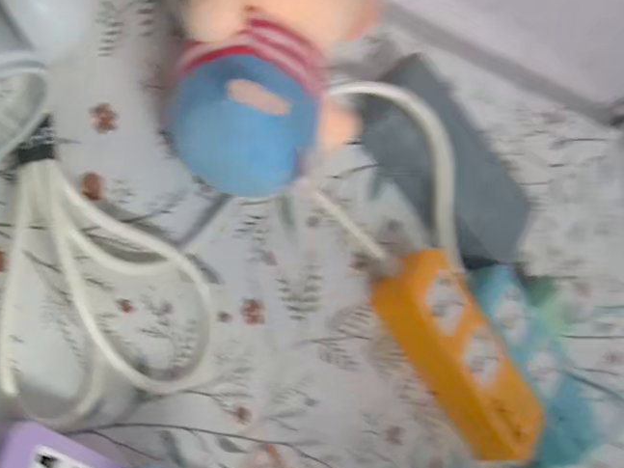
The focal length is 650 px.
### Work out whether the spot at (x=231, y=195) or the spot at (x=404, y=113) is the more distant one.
The spot at (x=404, y=113).

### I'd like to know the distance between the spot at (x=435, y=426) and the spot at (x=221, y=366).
183 millimeters.

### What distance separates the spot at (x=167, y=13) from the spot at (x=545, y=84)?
386 millimeters.

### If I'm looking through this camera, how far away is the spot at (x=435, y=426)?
481 millimeters.

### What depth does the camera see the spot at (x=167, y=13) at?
390 millimeters.

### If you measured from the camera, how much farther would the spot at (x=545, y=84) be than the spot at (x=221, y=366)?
313 millimeters.

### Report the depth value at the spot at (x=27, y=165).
275 millimeters.

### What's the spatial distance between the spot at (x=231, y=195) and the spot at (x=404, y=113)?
152 millimeters.

